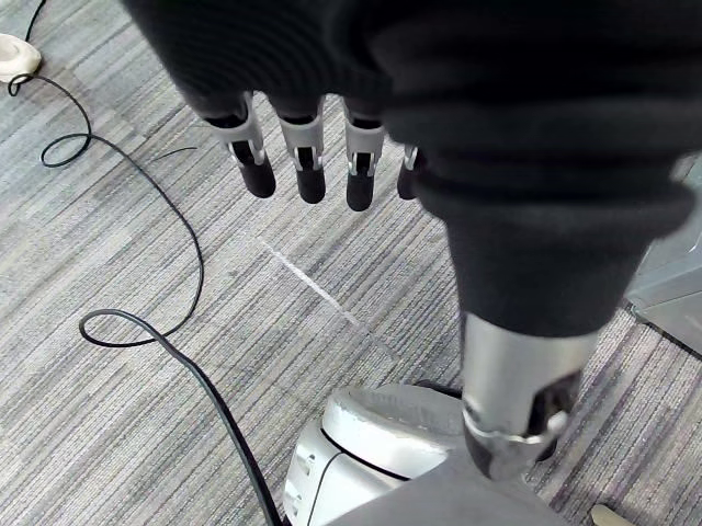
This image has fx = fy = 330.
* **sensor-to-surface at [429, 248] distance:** 20.3 in
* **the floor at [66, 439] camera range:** 18.8 in
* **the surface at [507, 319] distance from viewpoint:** 3.3 in
